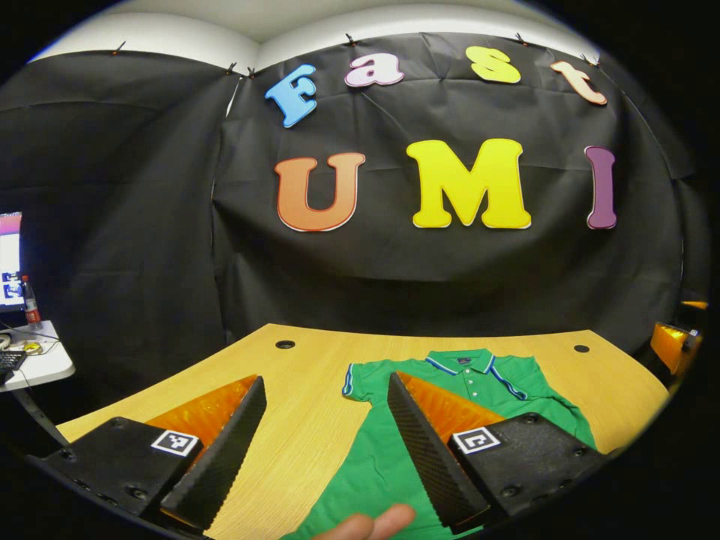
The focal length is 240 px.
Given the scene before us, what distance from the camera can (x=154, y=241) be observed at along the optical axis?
1.808 feet

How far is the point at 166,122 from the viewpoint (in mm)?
495

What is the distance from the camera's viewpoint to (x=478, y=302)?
2.062 feet

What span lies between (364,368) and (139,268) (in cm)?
72.7

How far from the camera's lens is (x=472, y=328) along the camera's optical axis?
2.115ft

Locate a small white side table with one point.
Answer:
(47,371)

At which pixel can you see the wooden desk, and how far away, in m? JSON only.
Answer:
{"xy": [306, 405], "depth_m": 0.353}

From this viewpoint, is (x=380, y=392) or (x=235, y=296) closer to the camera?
(x=380, y=392)

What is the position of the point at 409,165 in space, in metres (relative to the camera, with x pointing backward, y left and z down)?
(-0.637, -0.153, -0.347)

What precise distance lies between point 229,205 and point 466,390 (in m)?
0.911

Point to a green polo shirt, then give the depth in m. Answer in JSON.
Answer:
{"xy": [381, 449], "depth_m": 0.250}

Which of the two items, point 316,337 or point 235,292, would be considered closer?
point 316,337

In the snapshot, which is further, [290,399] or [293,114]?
[293,114]

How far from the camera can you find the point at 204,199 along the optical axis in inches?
27.80

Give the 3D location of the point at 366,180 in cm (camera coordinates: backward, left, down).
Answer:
(-68.1, -2.4, -30.7)

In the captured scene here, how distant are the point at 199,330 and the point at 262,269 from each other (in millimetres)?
346

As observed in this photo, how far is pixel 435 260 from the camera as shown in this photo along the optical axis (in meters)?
0.640

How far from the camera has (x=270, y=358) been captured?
0.511 m

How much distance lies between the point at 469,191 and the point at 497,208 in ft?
0.300

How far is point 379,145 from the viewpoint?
66.1 centimetres
